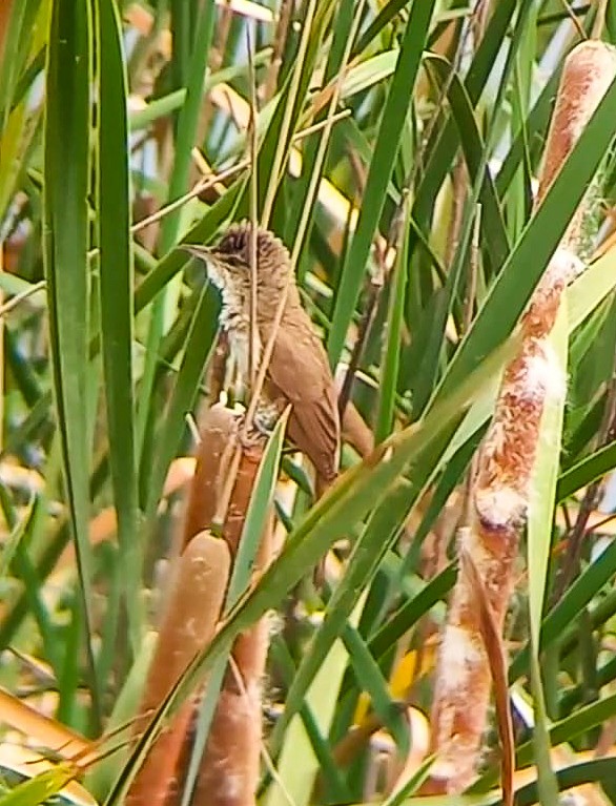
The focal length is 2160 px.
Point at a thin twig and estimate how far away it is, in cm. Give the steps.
Position in the image: (252, 217)
Edge pixels: (246, 27), (249, 393)
Size in the image = √((249 − 246)² + (393 − 27)²) = 366 px
Real size ≈ 13.2 cm
Depth = focal length × real size ÷ size in the image = 2160 × 13.2 ÷ 366 = 77.9 cm
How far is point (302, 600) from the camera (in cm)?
108.9
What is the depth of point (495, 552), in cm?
80.5
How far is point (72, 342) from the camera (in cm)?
77.7
